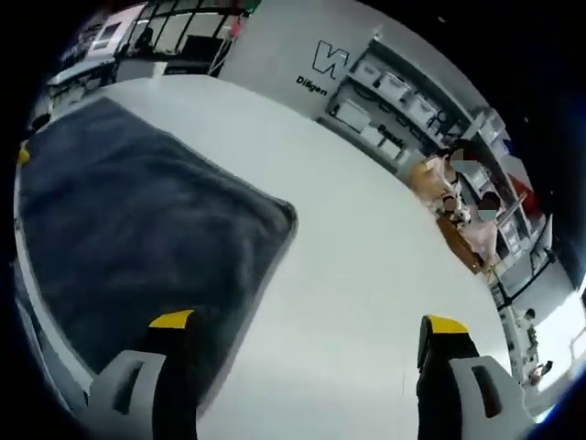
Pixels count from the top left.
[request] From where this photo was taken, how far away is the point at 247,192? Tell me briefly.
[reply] 0.269 m, roughly.
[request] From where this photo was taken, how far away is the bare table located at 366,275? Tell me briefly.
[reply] 0.286 m, roughly.
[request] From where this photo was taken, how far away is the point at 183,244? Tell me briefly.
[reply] 0.168 m, roughly.
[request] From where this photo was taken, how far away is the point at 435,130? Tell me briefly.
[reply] 2.033 m, roughly.
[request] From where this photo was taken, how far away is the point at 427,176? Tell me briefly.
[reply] 1.077 m, roughly.
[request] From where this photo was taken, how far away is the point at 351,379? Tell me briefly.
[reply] 0.157 m, roughly.
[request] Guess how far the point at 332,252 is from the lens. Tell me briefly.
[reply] Depth: 0.283 m.
